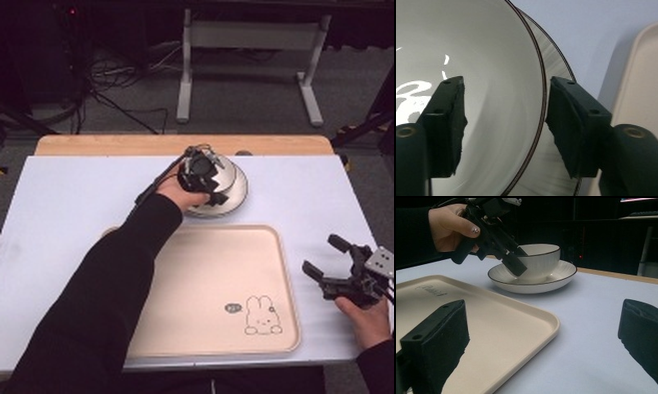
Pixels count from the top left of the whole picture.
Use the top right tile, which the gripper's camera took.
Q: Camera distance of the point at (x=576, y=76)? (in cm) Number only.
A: 16.9
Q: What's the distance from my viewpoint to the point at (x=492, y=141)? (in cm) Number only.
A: 13.5
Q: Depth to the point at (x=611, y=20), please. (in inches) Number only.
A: 7.6
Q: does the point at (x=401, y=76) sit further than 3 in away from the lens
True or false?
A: true
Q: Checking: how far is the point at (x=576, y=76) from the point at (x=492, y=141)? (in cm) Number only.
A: 7.7
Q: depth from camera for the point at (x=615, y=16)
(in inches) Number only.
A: 7.7
